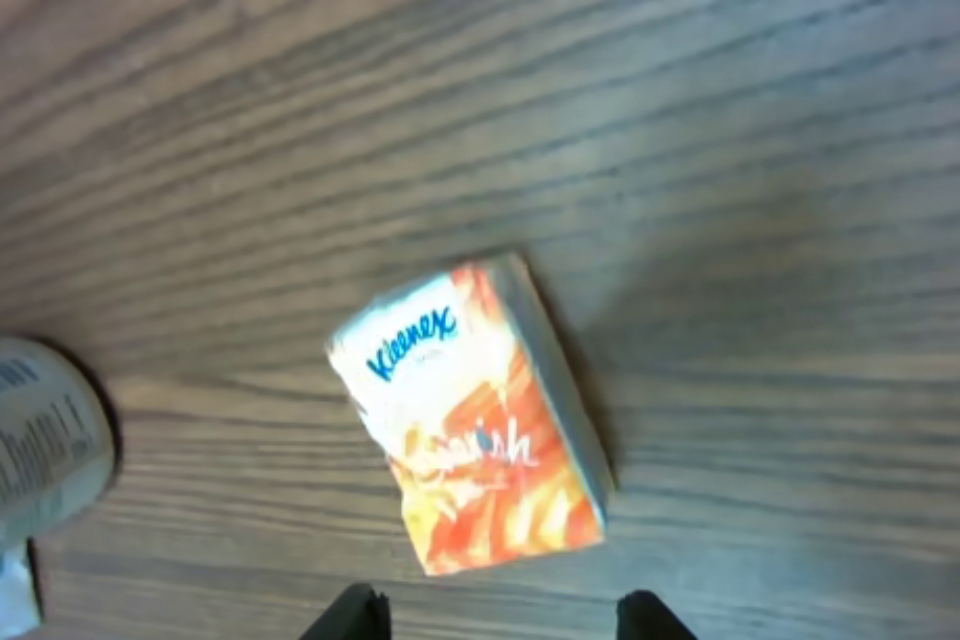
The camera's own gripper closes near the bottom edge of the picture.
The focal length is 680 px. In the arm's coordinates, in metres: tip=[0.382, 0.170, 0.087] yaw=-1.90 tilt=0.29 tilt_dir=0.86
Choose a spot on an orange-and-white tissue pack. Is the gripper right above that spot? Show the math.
Orange-and-white tissue pack: at (448, 362)
Spot straight below the gripper: (618, 396)
Offset right in the image ≈ -0.036 m
Offset up in the image ≈ 0.015 m
Image right, in the arm's axes = (cos(yaw), sin(yaw)) = (cos(-1.90), sin(-1.90)) = (-0.323, -0.946)
Image up, in the arm's axes = (-sin(yaw), cos(yaw)) = (0.946, -0.323)
Move = offset right × image right + offset up × image up = -0.036 × (-0.323, -0.946) + 0.015 × (0.946, -0.323) = (0.026, 0.029) m
Goal = tip + move = (0.382, 0.170) + (0.026, 0.029) = (0.408, 0.199) m
Length of the move = √(0.026² + 0.029²) = 0.039 m
Lined up (within 0.02 m)? 0.039 ≥ 0.02, so no
